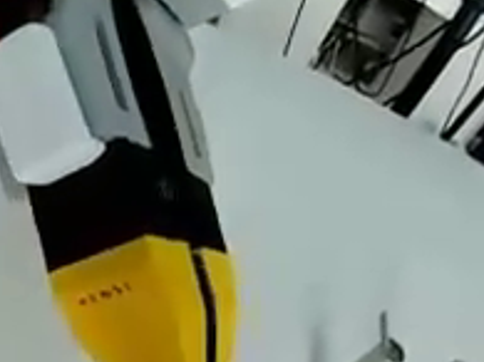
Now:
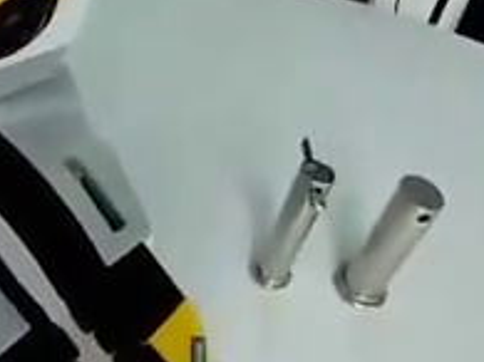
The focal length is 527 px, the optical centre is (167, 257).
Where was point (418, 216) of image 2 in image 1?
out of view
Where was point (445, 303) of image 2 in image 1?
out of view
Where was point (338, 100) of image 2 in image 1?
[390, 237]
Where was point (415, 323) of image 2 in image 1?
out of view
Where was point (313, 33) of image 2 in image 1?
[376, 156]
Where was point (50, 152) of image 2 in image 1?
moved
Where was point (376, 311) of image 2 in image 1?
out of view
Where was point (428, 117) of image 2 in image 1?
[459, 265]
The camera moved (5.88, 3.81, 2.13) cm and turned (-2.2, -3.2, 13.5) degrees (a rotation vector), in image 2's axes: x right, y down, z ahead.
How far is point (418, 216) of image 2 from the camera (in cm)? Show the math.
Match in image 1: out of view, so can't triangulate
Depth ≈ 18.3 cm
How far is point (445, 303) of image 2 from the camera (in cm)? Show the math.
Match in image 1: out of view, so can't triangulate
Depth ≈ 23.5 cm
